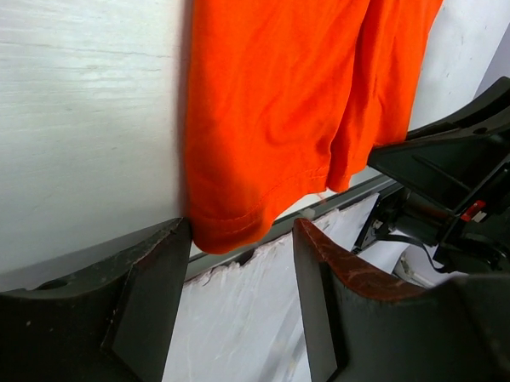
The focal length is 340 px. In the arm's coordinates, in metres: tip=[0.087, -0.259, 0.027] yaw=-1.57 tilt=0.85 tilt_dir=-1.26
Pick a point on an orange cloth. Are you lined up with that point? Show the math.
Orange cloth: pixel (306, 65)
Where the gripper would land, going straight down: (237, 223)
Error right in the picture ≈ 0.063 m
Error up in the picture ≈ 0.053 m
Picture right, in the arm's axes = (cos(yaw), sin(yaw)) = (cos(-1.57), sin(-1.57)) = (0.001, -1.000)
Picture up, in the arm's axes = (-sin(yaw), cos(yaw)) = (1.000, 0.001)
Move = error right × picture right + error up × picture up = 0.063 × (0.001, -1.000) + 0.053 × (1.000, 0.001) = (0.053, -0.063) m
Goal = tip + move = (0.087, -0.259) + (0.053, -0.063) = (0.140, -0.322) m
Length of the move = √(0.053² + (-0.063)²) = 0.082 m
Lined up (within 0.02 m)? 0.082 ≥ 0.02, so no
